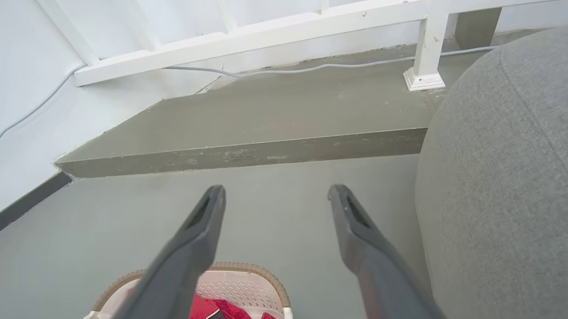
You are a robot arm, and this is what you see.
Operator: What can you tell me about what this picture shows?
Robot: Two dark gripper fingers point at a grey floor with a raised ledge and white railing behind, a large grey fabric-covered object on the right, and a light woven-looking container with something red inside at the bottom.
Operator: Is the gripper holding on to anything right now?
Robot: No, nothing
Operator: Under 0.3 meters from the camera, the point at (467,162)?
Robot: yes
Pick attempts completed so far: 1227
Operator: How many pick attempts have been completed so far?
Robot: 1227 pick attempts
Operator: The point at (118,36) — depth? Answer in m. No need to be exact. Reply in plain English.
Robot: The point at (118,36) sits about 0.69 meters away.
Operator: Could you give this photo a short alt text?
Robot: An open gripper hovers over a grey floor beside a raised step, a white railing and a rounded grey fabric object.
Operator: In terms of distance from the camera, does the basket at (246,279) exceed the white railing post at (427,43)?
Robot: no
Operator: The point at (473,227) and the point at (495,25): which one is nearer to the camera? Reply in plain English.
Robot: The nearer one is the point at (473,227).
